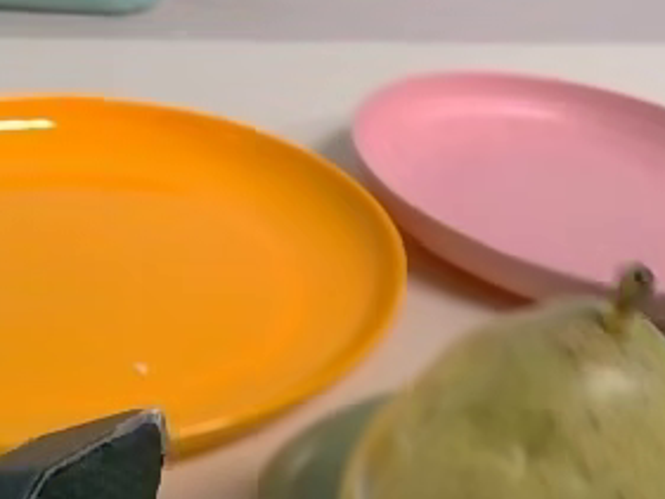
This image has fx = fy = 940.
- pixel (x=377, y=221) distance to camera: 0.323 m
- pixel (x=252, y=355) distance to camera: 0.272 m
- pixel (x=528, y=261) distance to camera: 0.301 m
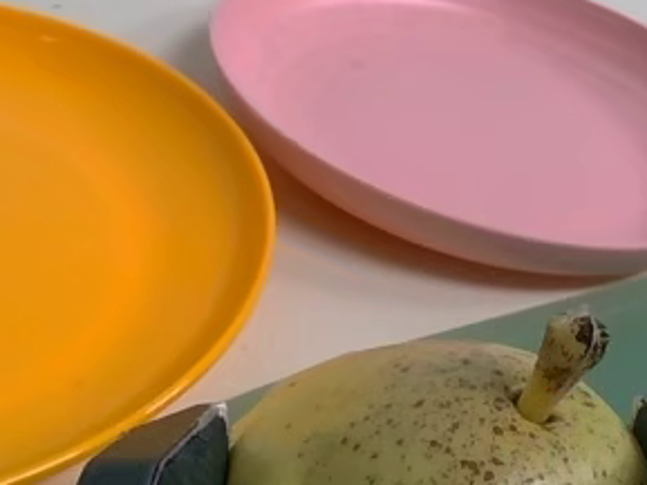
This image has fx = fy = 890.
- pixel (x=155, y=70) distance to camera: 0.277 m
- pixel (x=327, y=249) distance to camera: 0.253 m
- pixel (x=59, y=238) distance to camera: 0.233 m
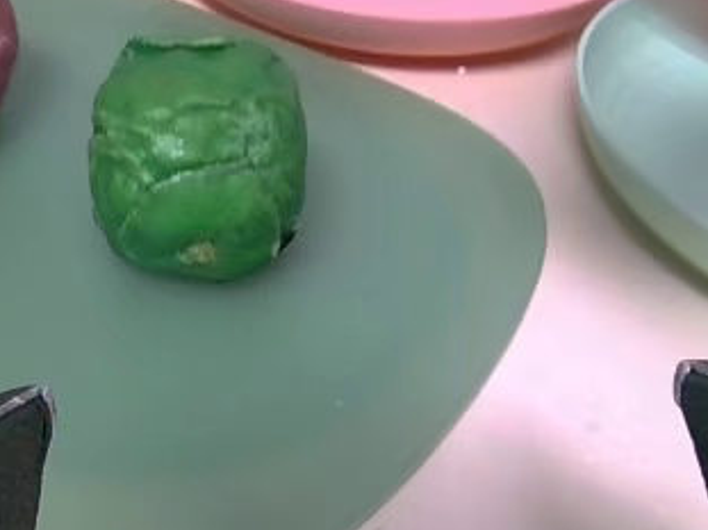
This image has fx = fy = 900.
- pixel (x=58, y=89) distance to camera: 0.281 m
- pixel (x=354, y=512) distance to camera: 0.176 m
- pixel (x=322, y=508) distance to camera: 0.176 m
